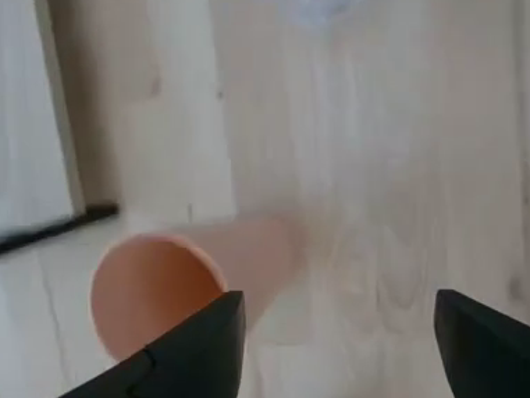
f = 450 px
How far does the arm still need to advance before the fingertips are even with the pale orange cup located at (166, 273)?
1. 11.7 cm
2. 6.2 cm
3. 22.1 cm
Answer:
1. 11.7 cm
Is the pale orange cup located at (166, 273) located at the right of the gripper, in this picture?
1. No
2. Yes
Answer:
1. No
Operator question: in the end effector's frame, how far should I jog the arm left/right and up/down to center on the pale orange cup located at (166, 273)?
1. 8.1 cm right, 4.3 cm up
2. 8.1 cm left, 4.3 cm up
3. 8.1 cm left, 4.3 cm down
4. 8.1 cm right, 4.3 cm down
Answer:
3. 8.1 cm left, 4.3 cm down
